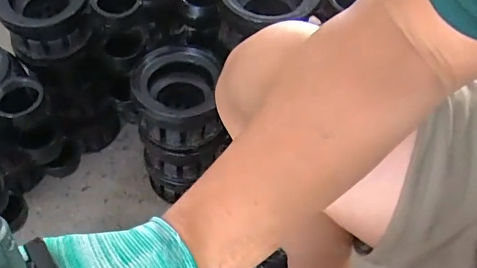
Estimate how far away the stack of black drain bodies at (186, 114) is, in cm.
74.2
